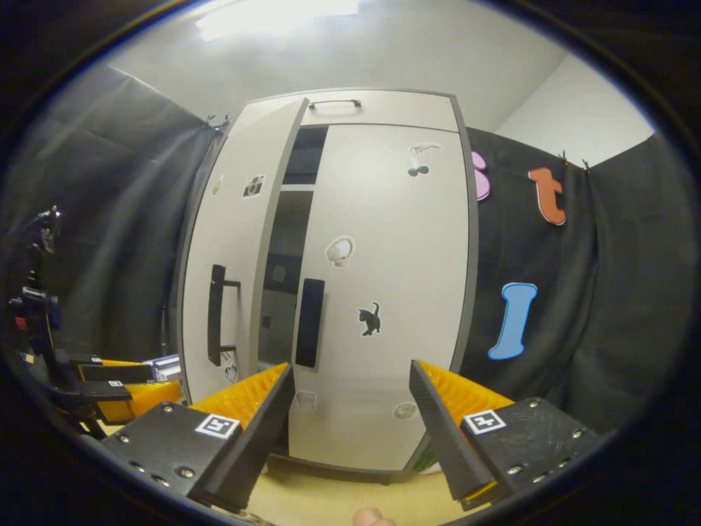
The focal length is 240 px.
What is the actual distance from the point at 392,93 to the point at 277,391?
0.625m

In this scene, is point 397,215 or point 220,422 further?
point 397,215

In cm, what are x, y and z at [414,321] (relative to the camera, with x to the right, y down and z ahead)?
(9.4, 9.8, 32.7)

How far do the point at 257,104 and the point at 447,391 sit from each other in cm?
73.3

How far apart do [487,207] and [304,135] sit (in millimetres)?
622

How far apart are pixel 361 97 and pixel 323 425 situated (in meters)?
0.772

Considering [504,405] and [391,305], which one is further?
[391,305]

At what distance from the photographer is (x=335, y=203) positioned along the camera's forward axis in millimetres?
370

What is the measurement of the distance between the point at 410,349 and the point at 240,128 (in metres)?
0.638

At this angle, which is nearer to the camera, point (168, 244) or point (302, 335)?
point (302, 335)

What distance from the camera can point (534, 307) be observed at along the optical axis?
0.644 metres

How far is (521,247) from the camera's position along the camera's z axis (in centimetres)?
65.4

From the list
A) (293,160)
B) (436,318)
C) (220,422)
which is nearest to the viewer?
(220,422)

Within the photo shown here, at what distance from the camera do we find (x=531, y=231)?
641 mm

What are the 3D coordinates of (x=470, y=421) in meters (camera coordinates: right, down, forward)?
(0.048, 0.070, 0.064)

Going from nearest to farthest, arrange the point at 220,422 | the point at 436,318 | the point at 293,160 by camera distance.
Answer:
the point at 220,422, the point at 436,318, the point at 293,160

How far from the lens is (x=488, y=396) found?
3.41 inches

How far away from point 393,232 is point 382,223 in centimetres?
2.4

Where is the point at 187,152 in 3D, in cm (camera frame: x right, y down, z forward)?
(-67.2, -52.6, 70.1)

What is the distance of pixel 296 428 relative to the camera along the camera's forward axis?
33.3cm

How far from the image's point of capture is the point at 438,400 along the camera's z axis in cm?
9.2

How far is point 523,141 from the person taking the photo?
1.116 meters

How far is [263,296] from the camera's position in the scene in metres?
0.704
